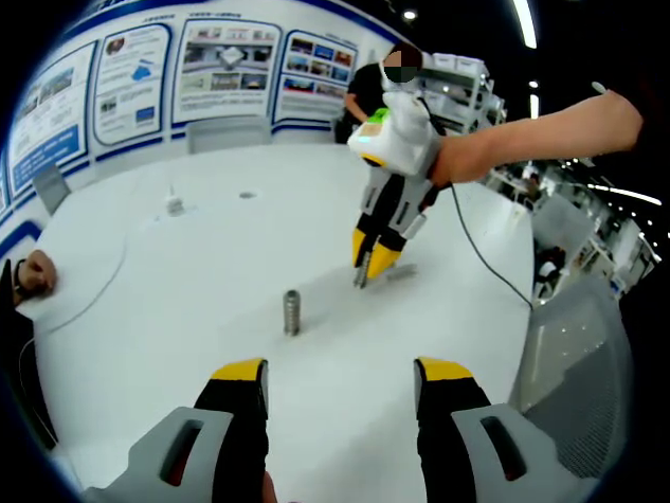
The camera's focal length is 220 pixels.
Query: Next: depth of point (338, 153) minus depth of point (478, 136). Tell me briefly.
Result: By about 32.5 inches.
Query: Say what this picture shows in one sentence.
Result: It shows a wide-angle view of a white table where an arm holds a gripper with yellow tips over a small metal part, with another metal part standing nearby.
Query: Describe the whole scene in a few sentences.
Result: A white table fills the middle of the view, with a small metal coil-like part standing on it and a hand-held gripper with yellow tips reaching down beside it. Two more yellow-tipped jaws show at the bottom edge. Behind the table are a person in dark clothing, shelves and a wall of blue-and-white posters.
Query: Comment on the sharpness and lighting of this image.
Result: The image is brightly lit over the table but somewhat soft and grainy, with dark areas around the edges.
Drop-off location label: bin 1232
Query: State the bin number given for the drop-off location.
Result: The drop-off location is bin 1232.
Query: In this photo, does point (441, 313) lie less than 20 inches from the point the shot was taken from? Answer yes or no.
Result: Yes
